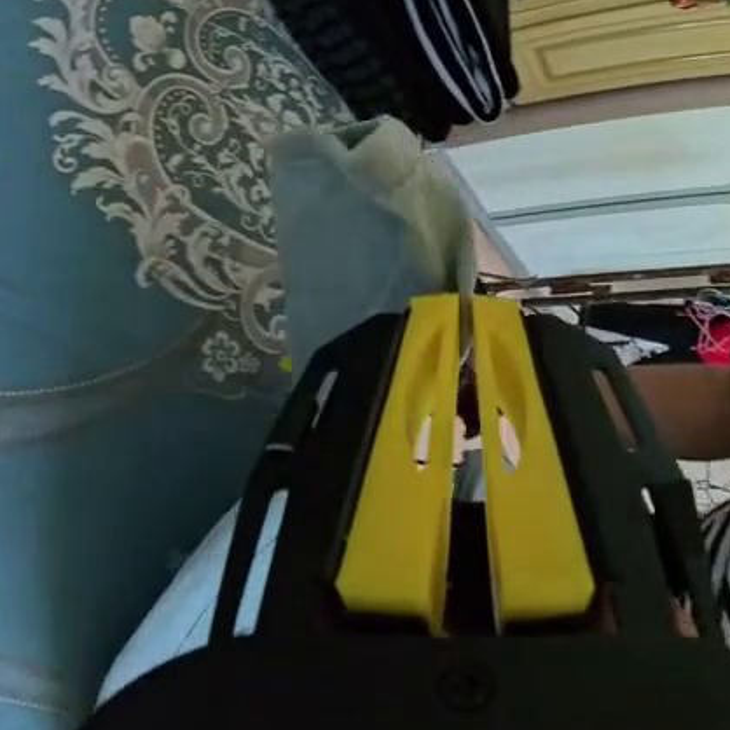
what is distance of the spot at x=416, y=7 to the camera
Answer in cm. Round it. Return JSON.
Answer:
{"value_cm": 45}
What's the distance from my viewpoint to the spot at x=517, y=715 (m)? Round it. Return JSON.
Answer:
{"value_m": 0.05}
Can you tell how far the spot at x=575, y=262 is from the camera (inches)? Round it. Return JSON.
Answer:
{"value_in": 110}
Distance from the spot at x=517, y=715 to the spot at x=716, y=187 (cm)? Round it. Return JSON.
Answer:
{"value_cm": 260}
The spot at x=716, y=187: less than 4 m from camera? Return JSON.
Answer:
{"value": true}
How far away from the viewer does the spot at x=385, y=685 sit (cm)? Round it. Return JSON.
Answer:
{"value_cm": 5}
